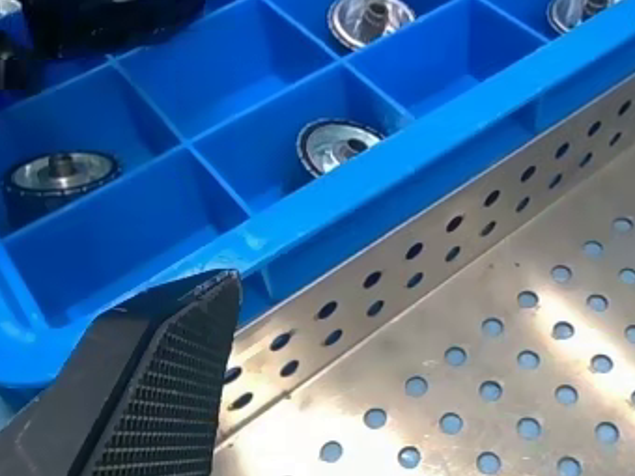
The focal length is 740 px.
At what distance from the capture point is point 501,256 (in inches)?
9.94

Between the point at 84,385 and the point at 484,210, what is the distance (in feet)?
0.59

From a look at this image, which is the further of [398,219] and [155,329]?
[398,219]

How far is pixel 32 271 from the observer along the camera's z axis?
0.742 feet

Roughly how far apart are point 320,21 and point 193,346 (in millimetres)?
234

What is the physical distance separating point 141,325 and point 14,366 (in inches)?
4.16

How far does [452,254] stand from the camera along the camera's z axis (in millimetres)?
240

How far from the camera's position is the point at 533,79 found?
0.707 feet

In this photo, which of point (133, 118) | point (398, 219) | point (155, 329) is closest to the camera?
point (155, 329)

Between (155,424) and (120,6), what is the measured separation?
0.632 feet

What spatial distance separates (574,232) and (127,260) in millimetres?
152

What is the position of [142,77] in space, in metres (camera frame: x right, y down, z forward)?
(-0.061, -0.057, 0.270)

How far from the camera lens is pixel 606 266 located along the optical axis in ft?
0.81

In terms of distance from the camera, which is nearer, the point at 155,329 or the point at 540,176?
the point at 155,329

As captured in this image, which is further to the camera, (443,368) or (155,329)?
(443,368)

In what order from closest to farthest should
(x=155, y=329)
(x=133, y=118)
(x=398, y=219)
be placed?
(x=155, y=329) < (x=398, y=219) < (x=133, y=118)

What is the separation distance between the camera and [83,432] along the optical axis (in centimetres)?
6.6

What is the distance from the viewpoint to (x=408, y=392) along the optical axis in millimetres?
228

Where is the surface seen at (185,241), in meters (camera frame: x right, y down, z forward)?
(-0.044, 0.001, 0.258)

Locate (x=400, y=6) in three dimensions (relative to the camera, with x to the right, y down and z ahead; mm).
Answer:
(33, -92, 289)

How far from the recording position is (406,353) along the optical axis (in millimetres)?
235

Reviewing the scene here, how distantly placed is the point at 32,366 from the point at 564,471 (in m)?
0.14

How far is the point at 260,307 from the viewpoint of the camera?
19.8 centimetres
